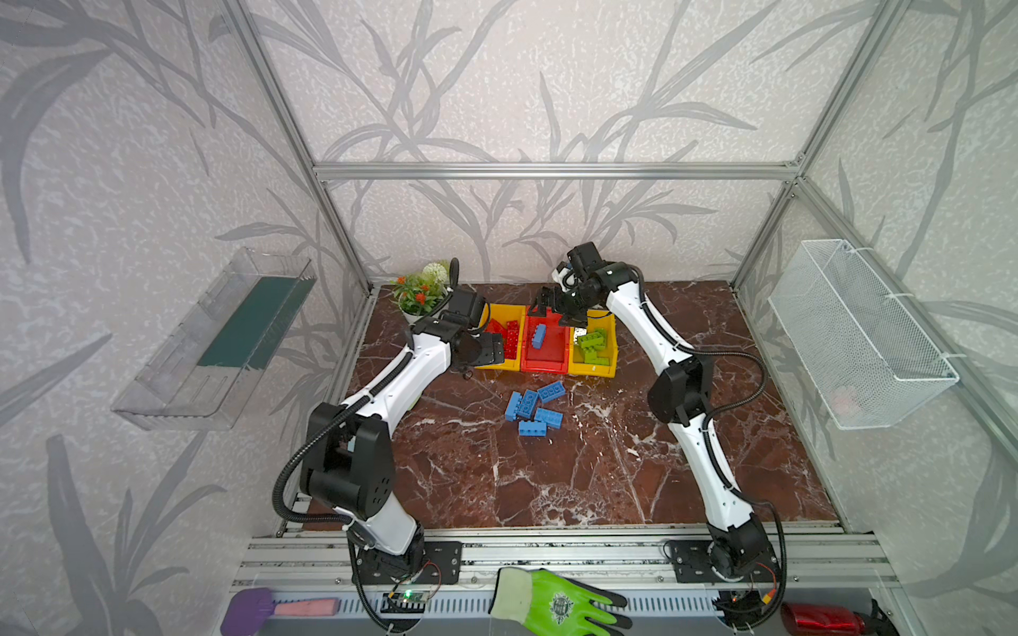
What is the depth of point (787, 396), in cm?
103.5
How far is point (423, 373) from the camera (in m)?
0.565
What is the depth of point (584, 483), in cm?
85.2
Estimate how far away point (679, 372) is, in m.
0.628
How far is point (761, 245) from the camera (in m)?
1.118
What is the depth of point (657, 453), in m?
0.893
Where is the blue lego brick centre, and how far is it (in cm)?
(553, 419), 93.2 cm
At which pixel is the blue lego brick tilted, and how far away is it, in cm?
(525, 407), 94.4 cm
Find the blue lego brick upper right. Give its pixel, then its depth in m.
(550, 393), 0.966 m
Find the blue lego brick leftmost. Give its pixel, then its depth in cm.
(515, 397), 95.1 cm
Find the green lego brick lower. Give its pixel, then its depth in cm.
(593, 342), 104.3 cm
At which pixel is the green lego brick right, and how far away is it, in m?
(591, 358), 1.028 m
